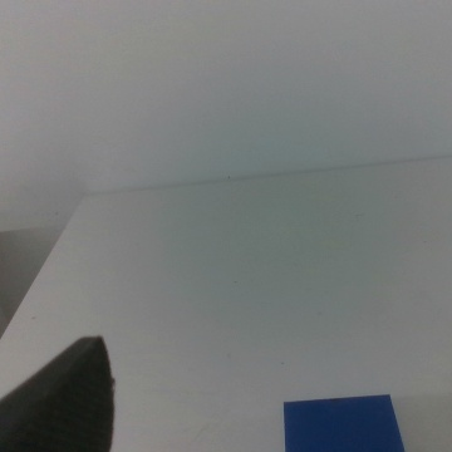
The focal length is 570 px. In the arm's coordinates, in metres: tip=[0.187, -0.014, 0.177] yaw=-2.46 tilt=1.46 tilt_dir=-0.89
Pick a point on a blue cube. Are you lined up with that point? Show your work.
Blue cube: at (343, 422)
Going straight down, the gripper lands: below the image
Offset right in the image ≈ 0.019 m
Offset up in the image ≈ 0.095 m
Image right, in the arm's axes = (cos(yaw), sin(yaw)) = (cos(-2.46), sin(-2.46)) = (-0.777, -0.630)
Image up, in the arm's axes = (-sin(yaw), cos(yaw)) = (0.630, -0.777)
Move = offset right × image right + offset up × image up = 0.019 × (-0.777, -0.630) + 0.095 × (0.630, -0.777) = (0.045, -0.086) m
Target = tip + move = (0.187, -0.014) + (0.045, -0.086) = (0.232, -0.100) m
Length of the move = √(0.045² + (-0.086)²) = 0.097 m
Lined up (within 0.02 m)? 0.097 ≥ 0.02, so no
